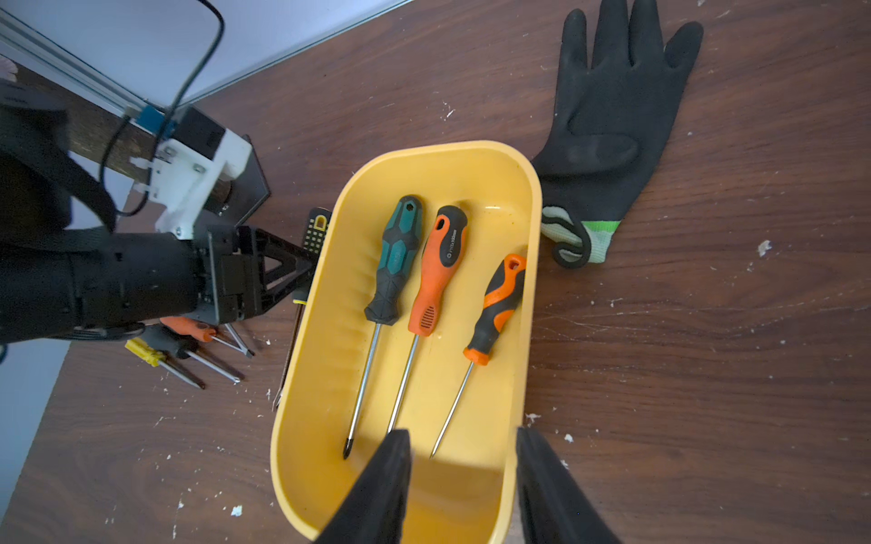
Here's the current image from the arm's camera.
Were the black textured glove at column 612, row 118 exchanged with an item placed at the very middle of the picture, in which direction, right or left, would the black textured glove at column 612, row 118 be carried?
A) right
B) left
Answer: B
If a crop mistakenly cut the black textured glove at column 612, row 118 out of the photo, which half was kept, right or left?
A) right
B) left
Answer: B
